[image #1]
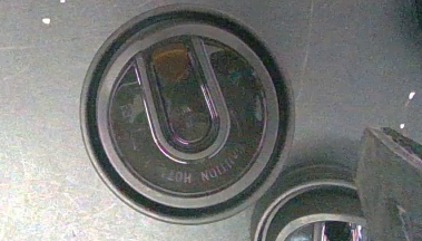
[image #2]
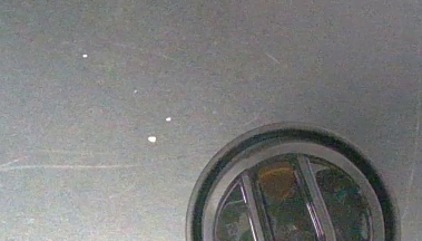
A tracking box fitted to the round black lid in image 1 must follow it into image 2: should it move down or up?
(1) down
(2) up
(1)

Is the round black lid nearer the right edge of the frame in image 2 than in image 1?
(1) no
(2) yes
(2)

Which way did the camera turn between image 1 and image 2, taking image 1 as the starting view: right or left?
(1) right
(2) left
(2)

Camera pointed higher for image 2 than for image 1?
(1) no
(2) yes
(2)

